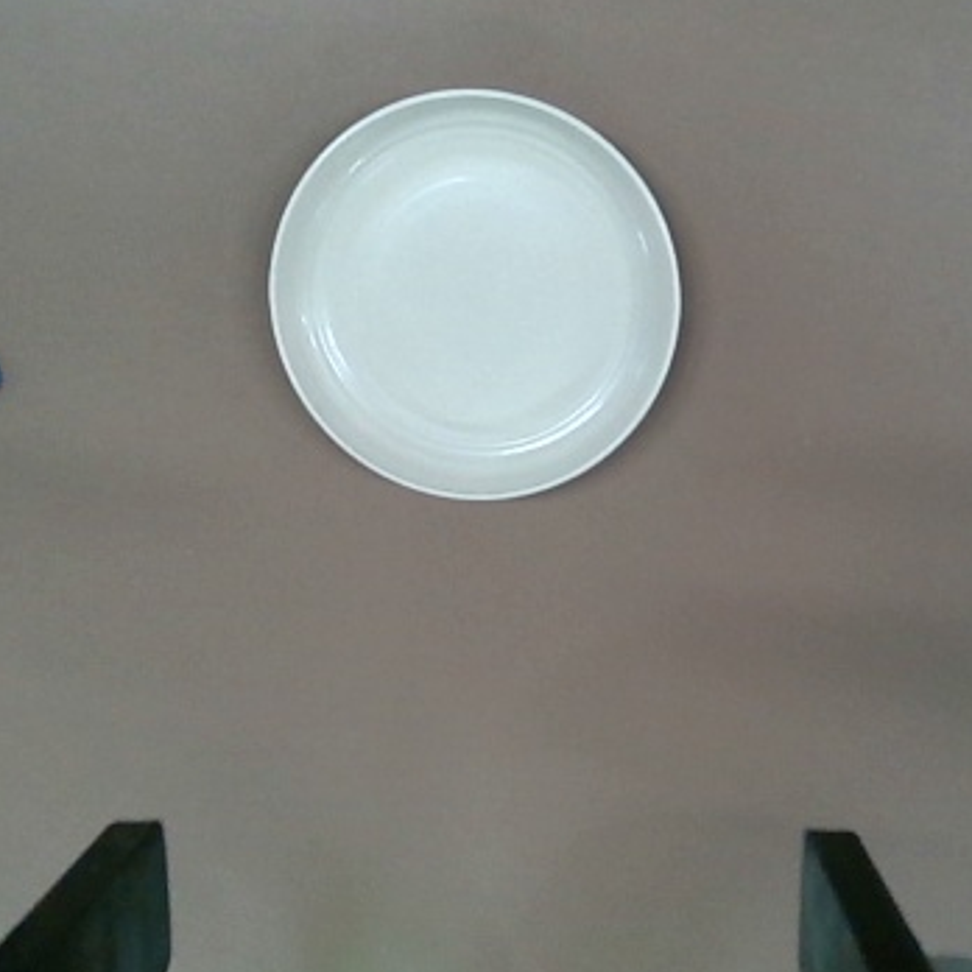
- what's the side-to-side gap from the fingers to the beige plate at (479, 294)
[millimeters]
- Left 29 mm.
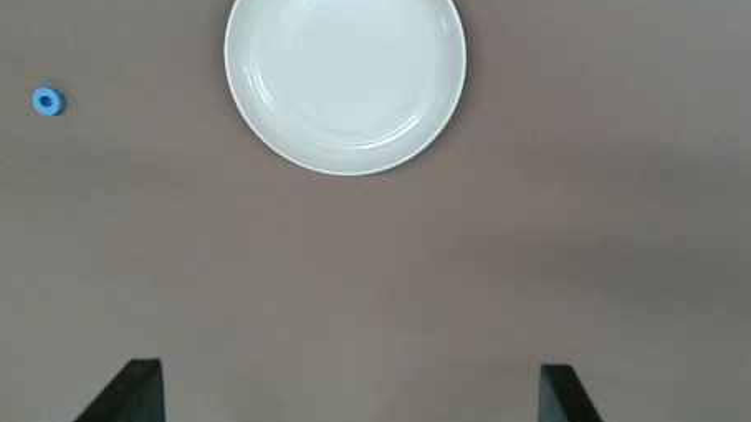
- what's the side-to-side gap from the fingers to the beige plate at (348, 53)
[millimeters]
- Left 29 mm.
